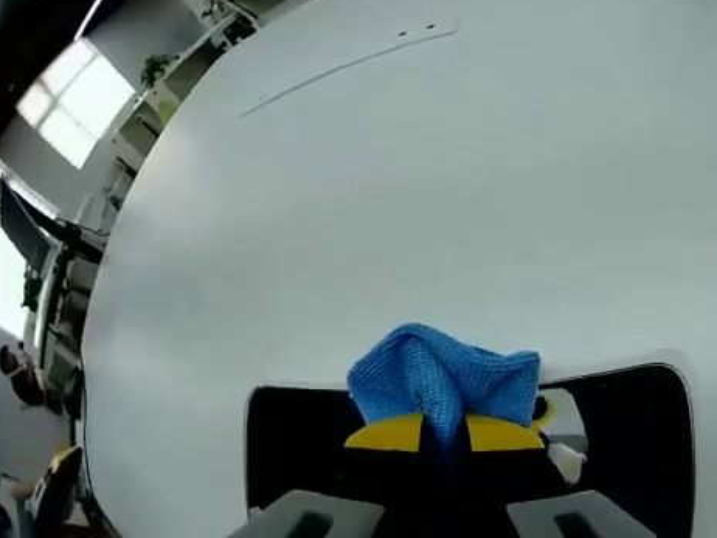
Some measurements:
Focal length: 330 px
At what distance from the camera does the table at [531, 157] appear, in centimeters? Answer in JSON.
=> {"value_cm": 16.1}
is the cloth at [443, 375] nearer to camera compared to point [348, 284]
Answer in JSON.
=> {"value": true}
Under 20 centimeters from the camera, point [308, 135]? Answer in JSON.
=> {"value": false}
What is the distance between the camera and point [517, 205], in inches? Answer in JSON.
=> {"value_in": 6.0}
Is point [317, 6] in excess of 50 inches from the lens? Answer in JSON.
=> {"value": false}
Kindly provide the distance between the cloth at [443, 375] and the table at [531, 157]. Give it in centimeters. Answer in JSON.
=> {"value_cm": 13.7}
